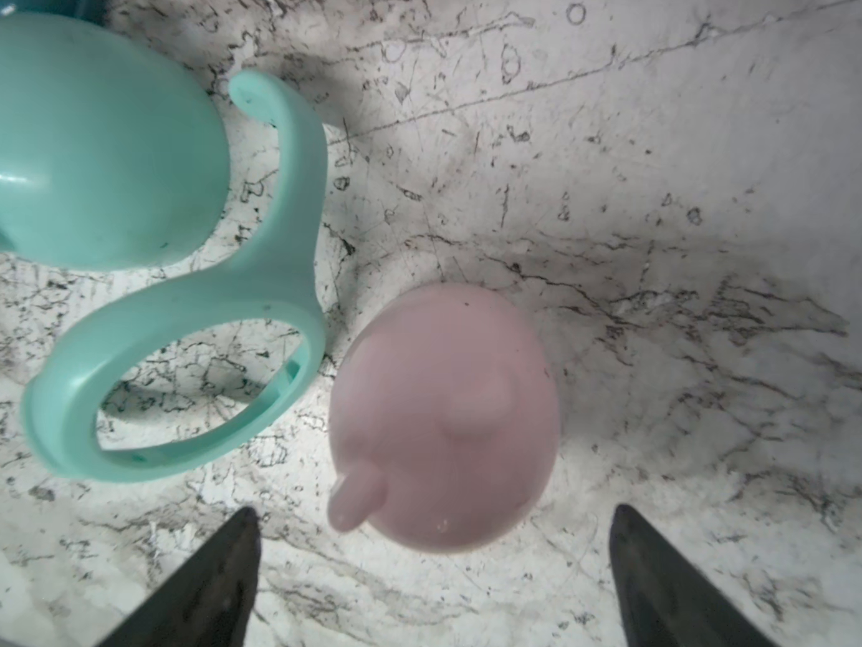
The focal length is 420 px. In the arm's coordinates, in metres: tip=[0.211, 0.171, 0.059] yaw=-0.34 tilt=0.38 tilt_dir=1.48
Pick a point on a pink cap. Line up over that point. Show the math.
Pink cap: at (445, 419)
Spot straight below the gripper: (438, 536)
Offset right in the image: about 0.001 m
Offset up in the image: about 0.026 m
Image right, in the arm's axes = (cos(yaw), sin(yaw)) = (cos(-0.34), sin(-0.34)) = (0.943, -0.333)
Image up, in the arm's axes = (-sin(yaw), cos(yaw)) = (0.333, 0.943)
Move = offset right * image right + offset up * image up = 0.001 * (0.943, -0.333) + 0.026 * (0.333, 0.943) = (0.010, 0.024) m
New position = tip + move = (0.211, 0.171) + (0.010, 0.024) = (0.221, 0.195) m
Distance to move = sqrt(0.010^2 + 0.024^2) = 0.026 m
Already lined up (within 0.02 m)? 0.026 >= 0.02, so no
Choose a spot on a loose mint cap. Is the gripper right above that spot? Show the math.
Loose mint cap: at (60, 141)
Spot straight below the gripper: (438, 536)
Offset right in the image: about -0.092 m
Offset up in the image: about 0.084 m
Image right, in the arm's axes = (cos(yaw), sin(yaw)) = (cos(-0.34), sin(-0.34)) = (0.943, -0.333)
Image up, in the arm's axes = (-sin(yaw), cos(yaw)) = (0.333, 0.943)
Move = offset right * image right + offset up * image up = -0.092 * (0.943, -0.333) + 0.084 * (0.333, 0.943) = (-0.059, 0.110) m
New position = tip + move = (0.211, 0.171) + (-0.059, 0.110) = (0.152, 0.281) m
Distance to move = sqrt((-0.059)^2 + 0.110^2) = 0.125 m
Lined up (within 0.02 m)? 0.125 >= 0.02, so no
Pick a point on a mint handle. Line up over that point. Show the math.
Mint handle: at (214, 355)
Spot straight below the gripper: (438, 536)
Offset right in the image: about -0.086 m
Offset up in the image: about 0.025 m
Image right, in the arm's axes = (cos(yaw), sin(yaw)) = (cos(-0.34), sin(-0.34)) = (0.943, -0.333)
Image up, in the arm's axes = (-sin(yaw), cos(yaw)) = (0.333, 0.943)
Move = offset right * image right + offset up * image up = -0.086 * (0.943, -0.333) + 0.025 * (0.333, 0.943) = (-0.073, 0.052) m
New position = tip + move = (0.211, 0.171) + (-0.073, 0.052) = (0.138, 0.223) m
Distance to move = sqrt((-0.073)^2 + 0.052^2) = 0.090 m
Already lined up (within 0.02 m)? 0.090 >= 0.02, so no
